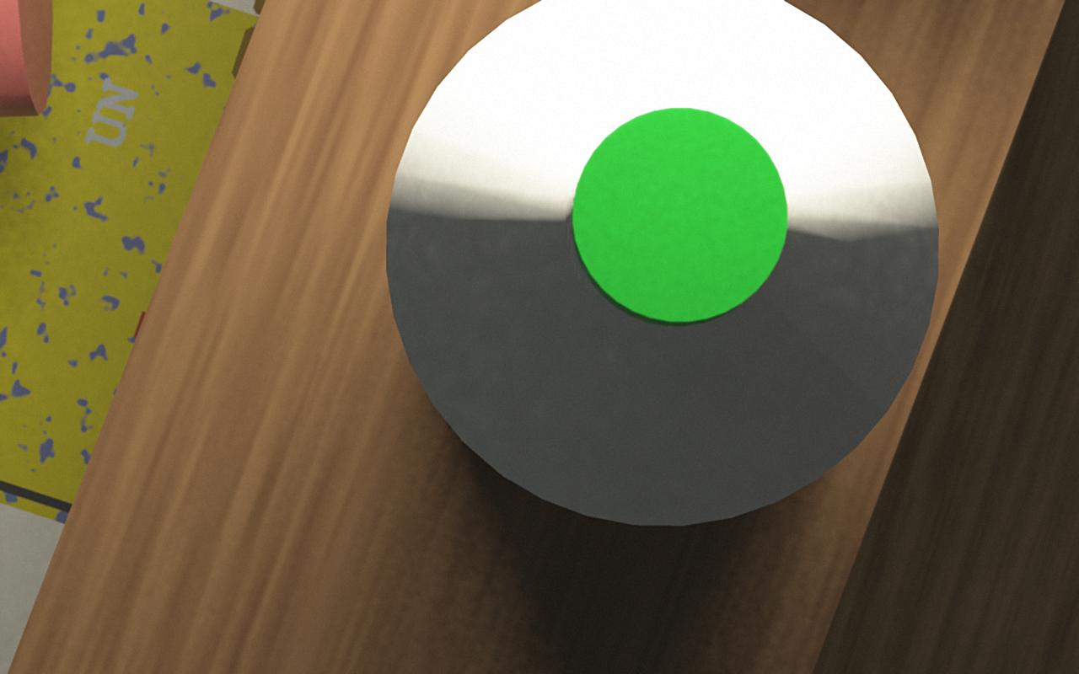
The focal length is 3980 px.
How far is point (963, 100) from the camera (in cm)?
86.6
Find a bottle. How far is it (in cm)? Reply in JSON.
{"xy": [662, 254], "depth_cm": 55.3}
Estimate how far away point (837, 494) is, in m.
0.863
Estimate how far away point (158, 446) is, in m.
0.863
